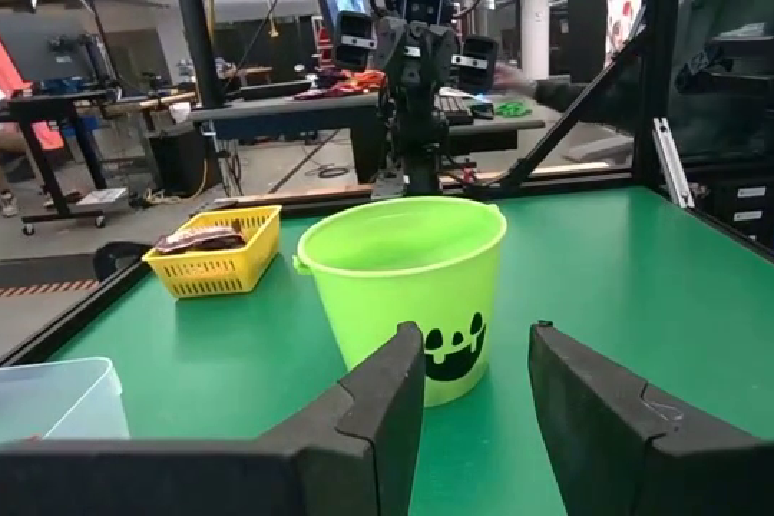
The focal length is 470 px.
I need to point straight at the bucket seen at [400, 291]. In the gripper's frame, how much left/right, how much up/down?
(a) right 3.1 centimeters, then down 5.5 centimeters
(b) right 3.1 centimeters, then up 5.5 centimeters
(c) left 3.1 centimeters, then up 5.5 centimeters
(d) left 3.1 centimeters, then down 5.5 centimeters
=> (d) left 3.1 centimeters, then down 5.5 centimeters
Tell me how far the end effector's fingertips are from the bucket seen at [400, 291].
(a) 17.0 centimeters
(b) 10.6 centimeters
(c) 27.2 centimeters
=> (a) 17.0 centimeters
